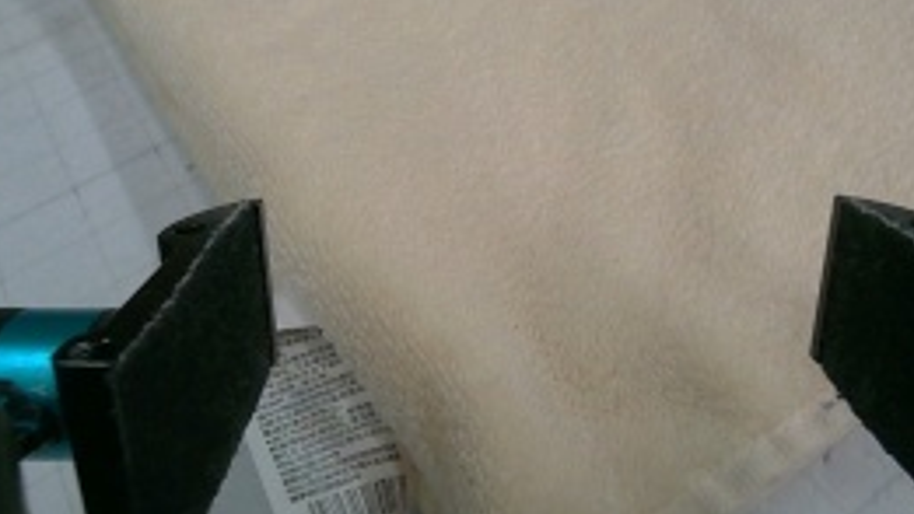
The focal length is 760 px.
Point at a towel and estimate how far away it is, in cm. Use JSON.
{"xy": [530, 33], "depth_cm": 20.6}
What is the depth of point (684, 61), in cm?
19.4
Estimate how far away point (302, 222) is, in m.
0.16
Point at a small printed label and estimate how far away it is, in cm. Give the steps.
Position in the image: (320, 435)
Endpoints: (265, 483), (393, 437)
Span in the image = √((393 - 265)² + (483 - 437)²) = 136 px
Physical span ≈ 2.4 cm
Distance = focal length × physical span / span in the image = 760 × 2.4 / 136 = 13.4 cm
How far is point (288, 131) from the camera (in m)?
0.18
